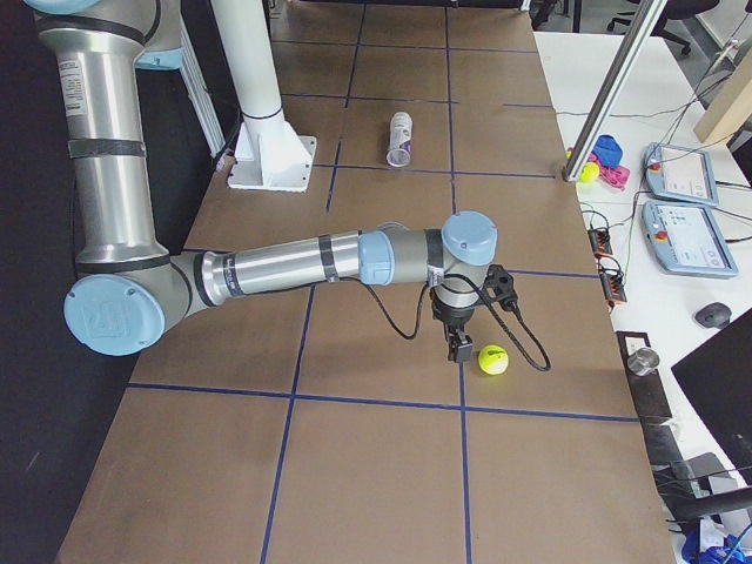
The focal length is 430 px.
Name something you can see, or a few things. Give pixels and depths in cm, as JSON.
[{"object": "pink cloth", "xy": [619, 175], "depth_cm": 157.9}, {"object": "black computer monitor", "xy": [716, 377], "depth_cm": 89.1}, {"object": "silver metal cup", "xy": [644, 361], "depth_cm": 108.3}, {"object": "aluminium frame post", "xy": [606, 105], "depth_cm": 119.9}, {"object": "yellow tennis ball on cloth", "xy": [590, 172], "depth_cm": 155.1}, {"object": "blue cloth", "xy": [608, 150], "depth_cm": 164.8}]
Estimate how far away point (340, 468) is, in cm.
93.0
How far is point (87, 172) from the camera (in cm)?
55.3
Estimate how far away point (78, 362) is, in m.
0.987
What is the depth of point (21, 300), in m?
0.801
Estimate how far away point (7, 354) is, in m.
0.782
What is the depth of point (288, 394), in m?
1.025
